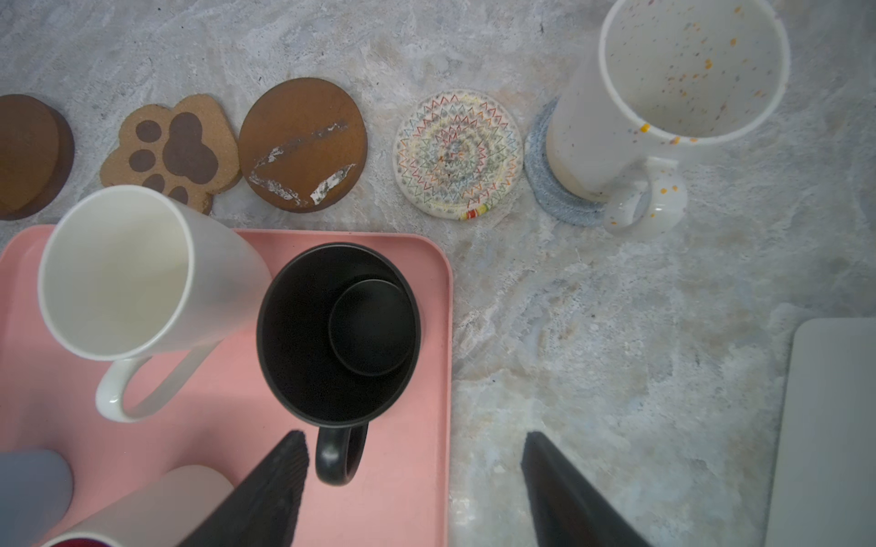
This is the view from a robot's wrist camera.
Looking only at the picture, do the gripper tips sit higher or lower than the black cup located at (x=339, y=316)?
The gripper tips are lower in the picture.
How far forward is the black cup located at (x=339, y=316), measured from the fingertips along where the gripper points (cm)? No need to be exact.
14 centimeters or so.
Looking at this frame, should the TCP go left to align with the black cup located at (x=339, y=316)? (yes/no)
Yes.
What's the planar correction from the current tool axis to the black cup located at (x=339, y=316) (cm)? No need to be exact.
Go 6 centimeters left and 5 centimeters down.
